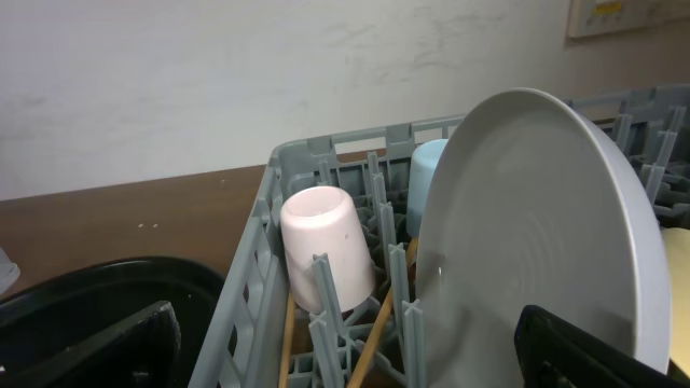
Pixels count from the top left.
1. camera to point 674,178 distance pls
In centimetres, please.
36 cm
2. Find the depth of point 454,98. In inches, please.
23 in
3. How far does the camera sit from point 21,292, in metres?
0.38 m
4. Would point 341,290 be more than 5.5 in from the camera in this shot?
Yep
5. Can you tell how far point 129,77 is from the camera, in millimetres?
566 mm
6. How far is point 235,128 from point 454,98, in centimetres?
37 cm
